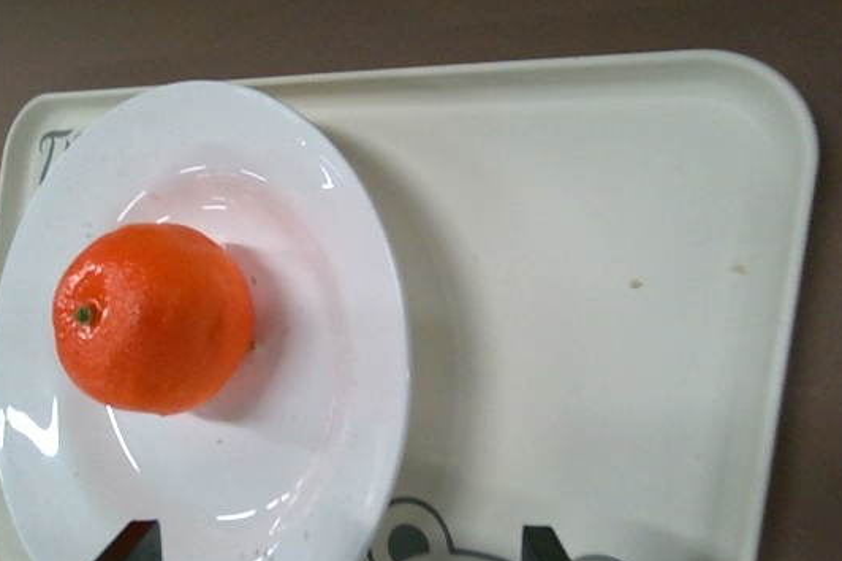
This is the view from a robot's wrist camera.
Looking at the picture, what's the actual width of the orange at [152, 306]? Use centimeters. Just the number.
7.1
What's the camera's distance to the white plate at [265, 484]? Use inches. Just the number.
10.1
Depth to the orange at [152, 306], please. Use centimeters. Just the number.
20.9
